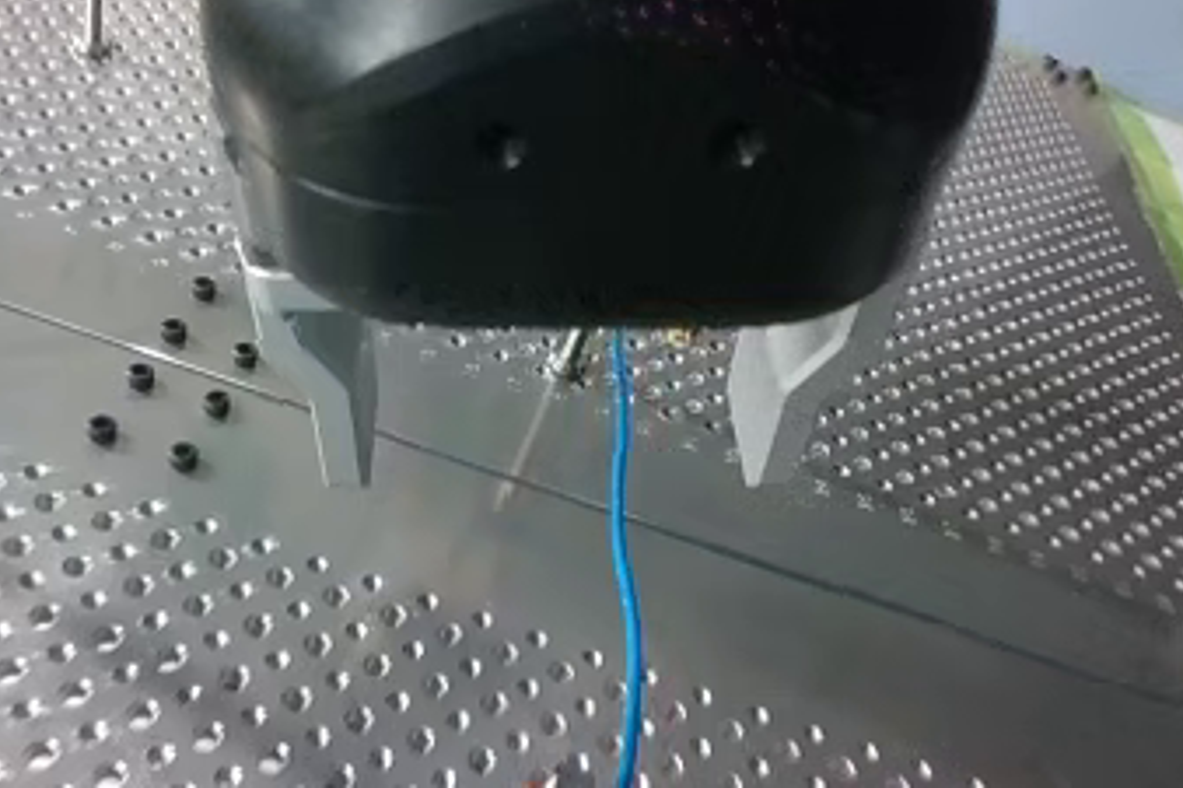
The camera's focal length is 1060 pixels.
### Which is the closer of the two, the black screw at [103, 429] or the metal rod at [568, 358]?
black screw

